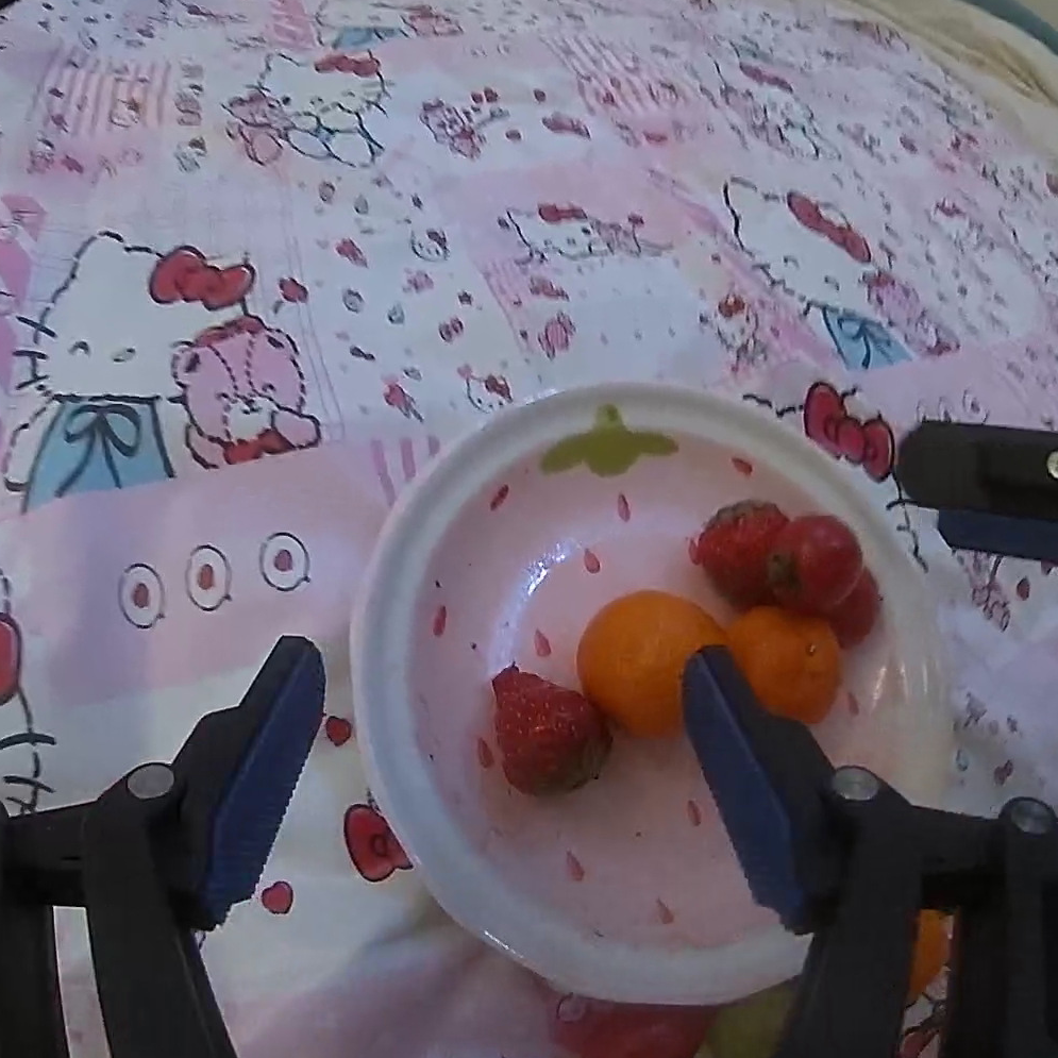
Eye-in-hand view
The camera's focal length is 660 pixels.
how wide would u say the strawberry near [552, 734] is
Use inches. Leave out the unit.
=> 1.1
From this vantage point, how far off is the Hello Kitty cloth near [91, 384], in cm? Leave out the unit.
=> 18.5
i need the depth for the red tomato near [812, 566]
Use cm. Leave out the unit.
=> 17.0
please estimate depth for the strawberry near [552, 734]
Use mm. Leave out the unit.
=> 156
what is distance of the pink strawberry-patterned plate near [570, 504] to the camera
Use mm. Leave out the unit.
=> 218
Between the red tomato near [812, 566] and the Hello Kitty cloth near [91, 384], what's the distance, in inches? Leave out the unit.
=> 9.1
